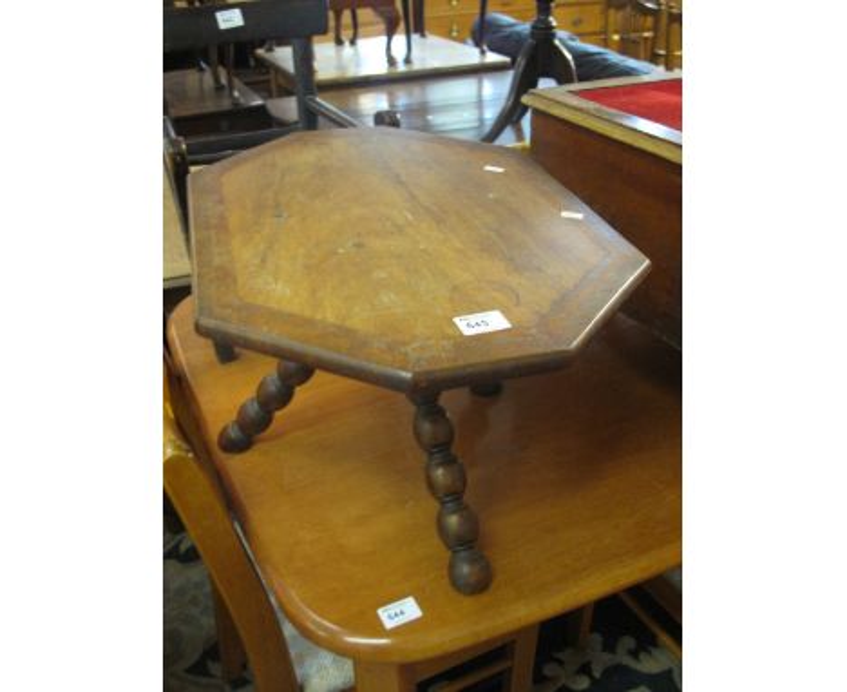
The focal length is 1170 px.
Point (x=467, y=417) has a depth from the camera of 1725 millimetres.
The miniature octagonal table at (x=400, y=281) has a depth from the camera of 1369 millimetres.
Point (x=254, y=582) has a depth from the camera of 1422 millimetres.
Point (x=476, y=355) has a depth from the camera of 1246 millimetres.
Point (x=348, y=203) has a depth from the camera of 1576 millimetres.
